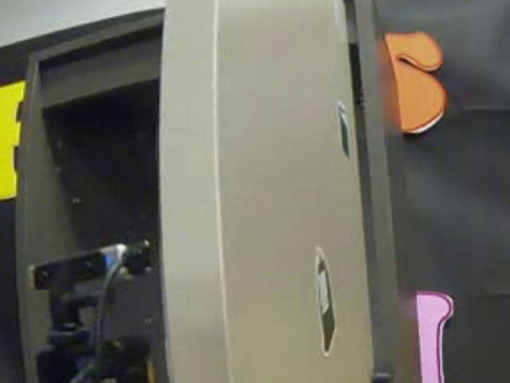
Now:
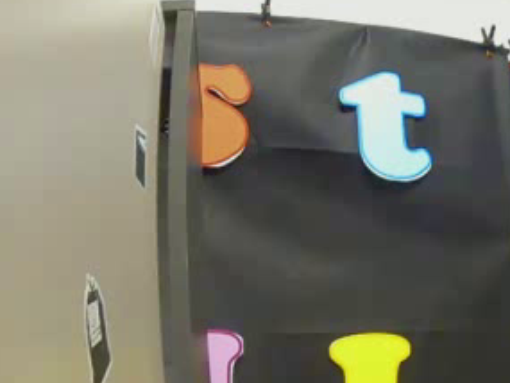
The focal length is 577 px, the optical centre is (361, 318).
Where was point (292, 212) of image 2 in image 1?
[497, 173]
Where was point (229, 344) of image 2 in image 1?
[439, 306]
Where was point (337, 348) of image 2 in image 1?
out of view
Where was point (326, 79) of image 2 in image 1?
out of view
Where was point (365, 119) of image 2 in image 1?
out of view
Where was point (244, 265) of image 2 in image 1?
[453, 228]
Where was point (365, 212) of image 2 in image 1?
out of view
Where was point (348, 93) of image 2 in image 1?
out of view
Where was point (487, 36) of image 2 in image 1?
out of view
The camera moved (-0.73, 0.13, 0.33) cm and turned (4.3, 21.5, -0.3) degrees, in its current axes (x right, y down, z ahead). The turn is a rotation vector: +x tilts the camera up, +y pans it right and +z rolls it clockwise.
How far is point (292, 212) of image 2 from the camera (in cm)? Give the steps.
Match in image 1: (497, 173)
Lens distortion: too large to triangulate
Depth by eye ≈ 96.6 cm
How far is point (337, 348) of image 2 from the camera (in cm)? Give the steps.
Match in image 1: out of view, so can't triangulate
Depth by eye ≈ 98.6 cm
